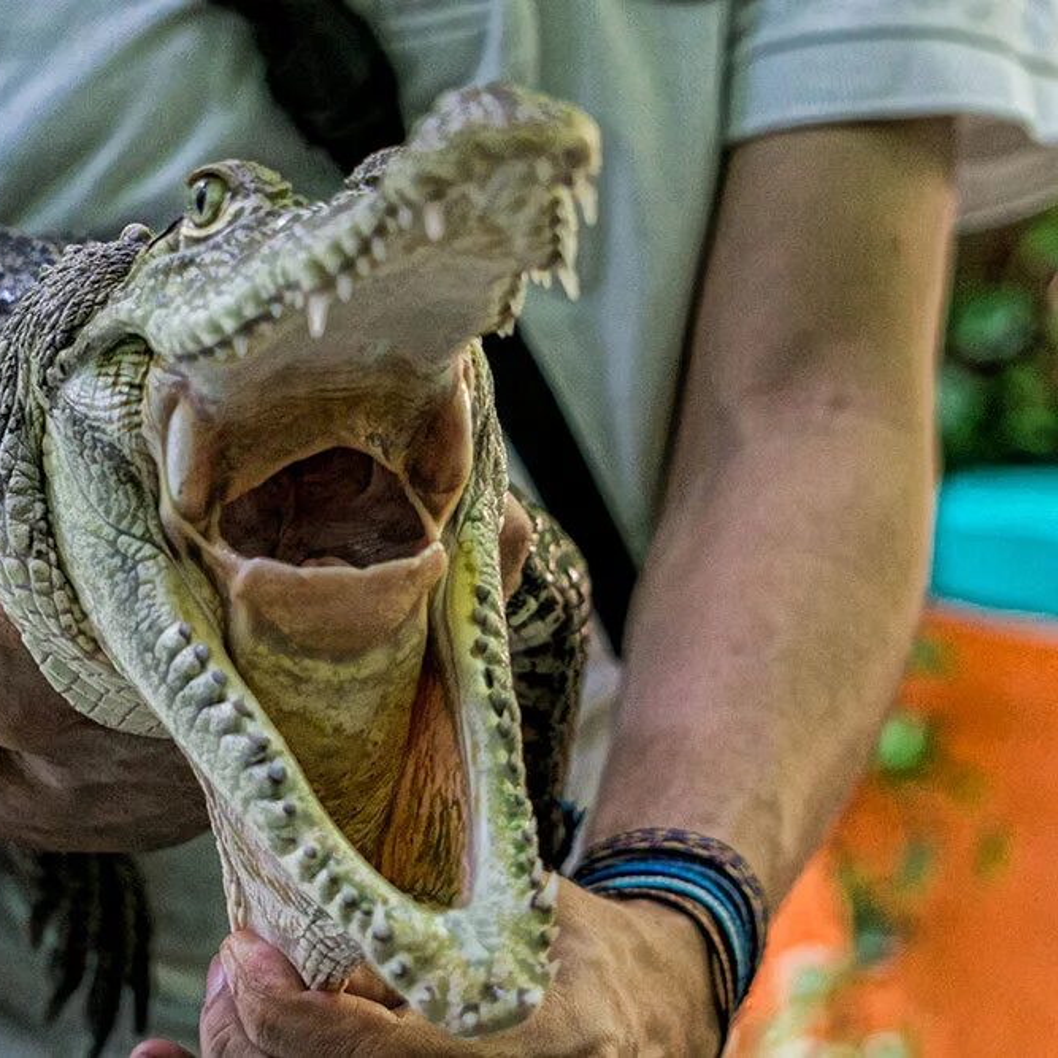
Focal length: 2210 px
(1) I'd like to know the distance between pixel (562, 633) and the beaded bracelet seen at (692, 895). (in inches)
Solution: Straight-line distance, pixel (562, 633) to the beaded bracelet seen at (692, 895): 4.4 inches.
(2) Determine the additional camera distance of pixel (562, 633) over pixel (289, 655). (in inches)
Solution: Subtracting the depth of pixel (289, 655) from that of pixel (562, 633) gives 8.8 inches.
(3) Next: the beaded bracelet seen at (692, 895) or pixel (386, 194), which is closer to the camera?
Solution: The beaded bracelet seen at (692, 895) and pixel (386, 194) differ in depth, and the closer of them is pixel (386, 194).
